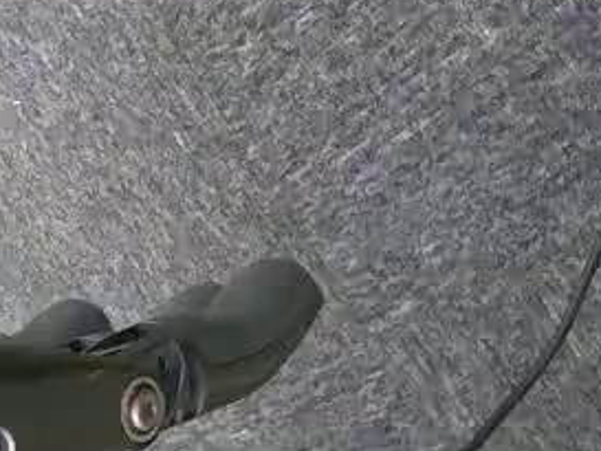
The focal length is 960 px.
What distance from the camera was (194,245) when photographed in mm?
804

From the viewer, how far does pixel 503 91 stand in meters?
0.64

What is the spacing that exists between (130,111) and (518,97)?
0.31 metres

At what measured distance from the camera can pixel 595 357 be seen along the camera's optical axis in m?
0.66

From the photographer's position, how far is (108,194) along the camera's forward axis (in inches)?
33.00

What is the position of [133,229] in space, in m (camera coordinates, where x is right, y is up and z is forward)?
(-0.148, -0.004, 0.838)

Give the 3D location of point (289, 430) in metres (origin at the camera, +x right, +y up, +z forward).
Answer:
(-0.013, -0.170, 0.816)

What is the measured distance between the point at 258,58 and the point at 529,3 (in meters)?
0.19

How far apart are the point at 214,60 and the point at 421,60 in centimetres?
16.2

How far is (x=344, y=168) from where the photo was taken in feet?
2.33

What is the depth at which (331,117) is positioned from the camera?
701 millimetres

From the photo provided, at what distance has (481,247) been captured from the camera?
0.68 m

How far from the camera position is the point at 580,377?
2.211 ft

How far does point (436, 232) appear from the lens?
68.9 centimetres

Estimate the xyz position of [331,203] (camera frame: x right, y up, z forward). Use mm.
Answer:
(18, 16, 725)
